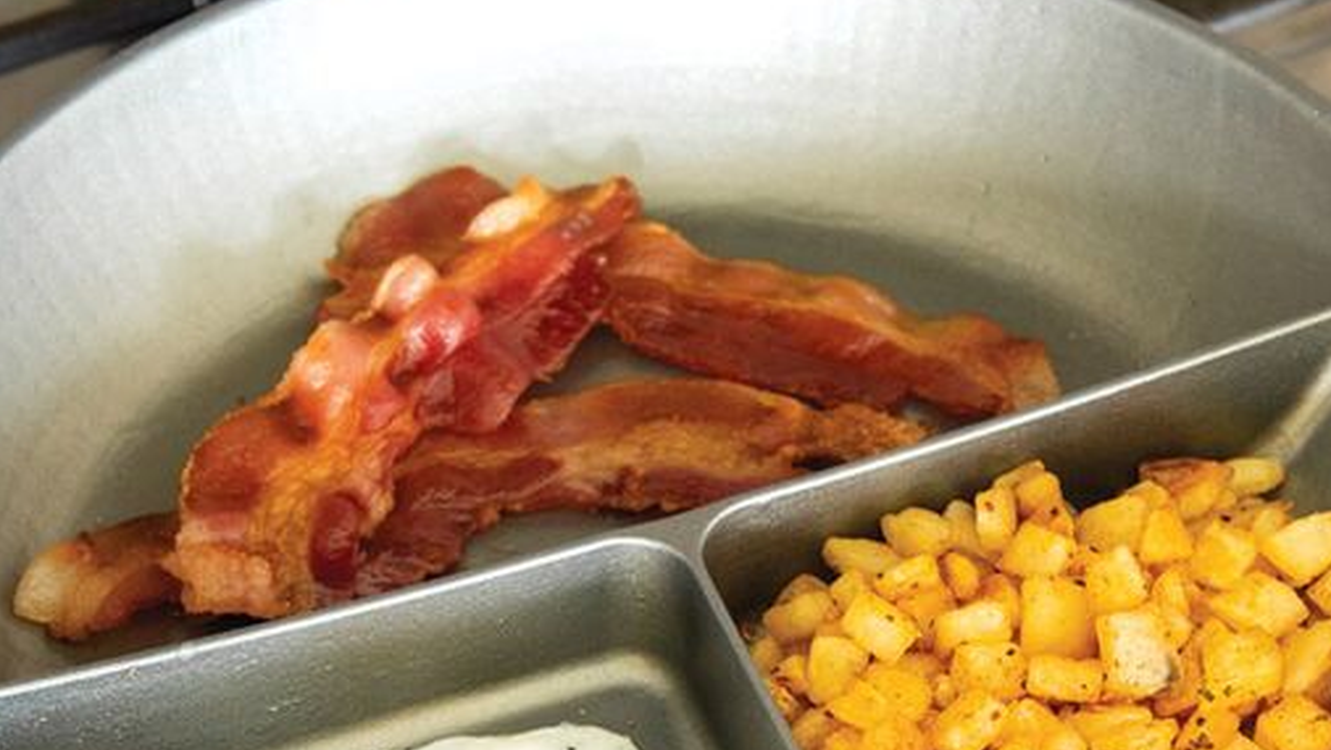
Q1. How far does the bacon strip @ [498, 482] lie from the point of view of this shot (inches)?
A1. 24.1

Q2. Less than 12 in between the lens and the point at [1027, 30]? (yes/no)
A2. No

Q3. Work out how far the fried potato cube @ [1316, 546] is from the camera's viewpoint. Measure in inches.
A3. 22.6

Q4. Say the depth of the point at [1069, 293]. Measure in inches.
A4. 25.8

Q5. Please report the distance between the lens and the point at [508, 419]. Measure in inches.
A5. 24.5

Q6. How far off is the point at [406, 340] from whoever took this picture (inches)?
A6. 24.1

